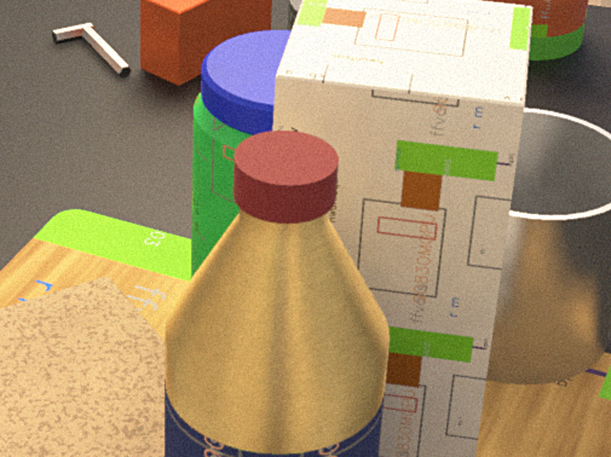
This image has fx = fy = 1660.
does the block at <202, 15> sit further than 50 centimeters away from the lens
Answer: yes
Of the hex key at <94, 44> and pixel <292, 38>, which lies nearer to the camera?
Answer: Pixel <292, 38> is nearer.
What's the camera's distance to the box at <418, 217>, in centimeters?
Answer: Roughly 53.5 centimeters.
